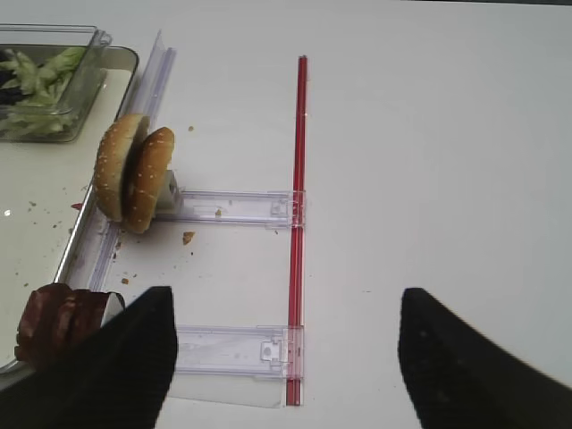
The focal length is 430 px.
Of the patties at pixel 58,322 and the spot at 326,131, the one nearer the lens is the patties at pixel 58,322.
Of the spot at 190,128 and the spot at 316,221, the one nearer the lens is the spot at 316,221.
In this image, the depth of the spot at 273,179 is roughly 43.1 cm.
